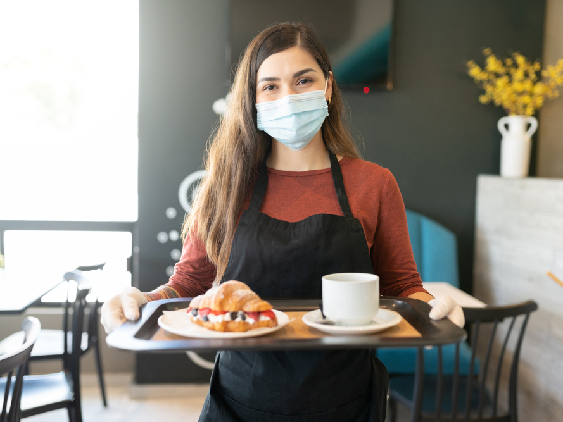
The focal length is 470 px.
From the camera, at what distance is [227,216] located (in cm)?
118

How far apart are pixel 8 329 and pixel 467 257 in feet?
10.2

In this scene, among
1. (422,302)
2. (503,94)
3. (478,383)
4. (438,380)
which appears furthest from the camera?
(503,94)

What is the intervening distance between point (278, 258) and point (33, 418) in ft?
8.02

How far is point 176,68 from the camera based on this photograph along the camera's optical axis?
293cm

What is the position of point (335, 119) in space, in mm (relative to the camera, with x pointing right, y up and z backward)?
(153, 256, -1330)

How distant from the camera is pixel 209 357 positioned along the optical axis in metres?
3.06

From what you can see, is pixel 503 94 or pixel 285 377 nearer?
pixel 285 377

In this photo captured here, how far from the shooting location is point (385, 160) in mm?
3034

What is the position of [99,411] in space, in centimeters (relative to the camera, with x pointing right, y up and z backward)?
(-110, -121, -284)

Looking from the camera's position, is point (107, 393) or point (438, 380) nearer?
point (438, 380)

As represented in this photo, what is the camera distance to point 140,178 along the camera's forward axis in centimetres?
295

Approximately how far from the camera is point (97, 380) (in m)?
3.24

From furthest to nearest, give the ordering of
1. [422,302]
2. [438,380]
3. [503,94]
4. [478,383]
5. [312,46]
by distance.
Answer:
1. [503,94]
2. [478,383]
3. [438,380]
4. [312,46]
5. [422,302]

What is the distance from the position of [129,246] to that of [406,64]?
2.19m

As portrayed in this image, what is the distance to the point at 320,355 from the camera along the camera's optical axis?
3.45 feet

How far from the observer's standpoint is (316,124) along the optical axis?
1233mm

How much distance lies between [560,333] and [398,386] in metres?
0.76

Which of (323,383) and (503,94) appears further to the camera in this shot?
(503,94)

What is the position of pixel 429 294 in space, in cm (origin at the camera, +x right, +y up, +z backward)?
(35, -20, -111)

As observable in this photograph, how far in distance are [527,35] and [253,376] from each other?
287cm

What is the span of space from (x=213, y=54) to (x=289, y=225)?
2.12m

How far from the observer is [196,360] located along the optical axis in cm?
305
